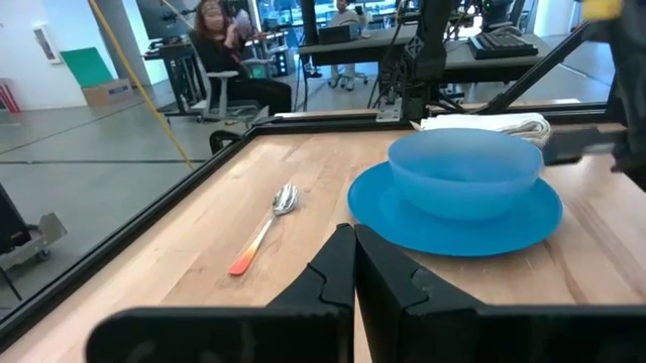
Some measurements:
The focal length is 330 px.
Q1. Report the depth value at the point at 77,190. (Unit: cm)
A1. Measured from the camera, the point at 77,190 is 270.6cm away.

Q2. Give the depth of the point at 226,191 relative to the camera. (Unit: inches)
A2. The distance from the camera to the point at 226,191 is 21.1in.

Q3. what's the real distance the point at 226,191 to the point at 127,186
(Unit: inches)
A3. The distance separating the point at 226,191 and the point at 127,186 is roughly 101.7in.

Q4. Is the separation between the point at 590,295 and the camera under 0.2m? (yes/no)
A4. no

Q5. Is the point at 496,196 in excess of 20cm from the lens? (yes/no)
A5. yes

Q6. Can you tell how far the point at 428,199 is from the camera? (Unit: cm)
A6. Seen from the camera, the point at 428,199 lies at a depth of 35.4cm.

